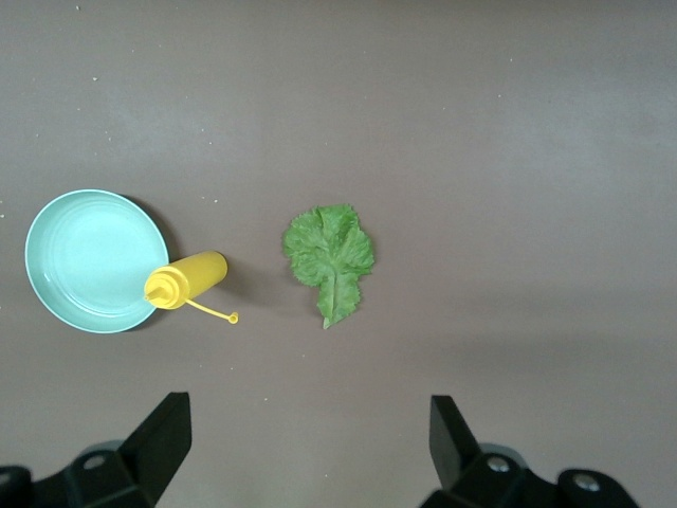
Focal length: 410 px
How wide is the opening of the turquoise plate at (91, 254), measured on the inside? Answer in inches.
7.2 in.
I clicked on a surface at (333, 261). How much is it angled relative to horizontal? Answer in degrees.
6°.
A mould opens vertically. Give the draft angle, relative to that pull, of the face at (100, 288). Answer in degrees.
89°.
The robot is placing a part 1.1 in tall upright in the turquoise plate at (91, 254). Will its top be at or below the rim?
No.
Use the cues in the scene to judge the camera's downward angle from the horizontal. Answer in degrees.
81°.
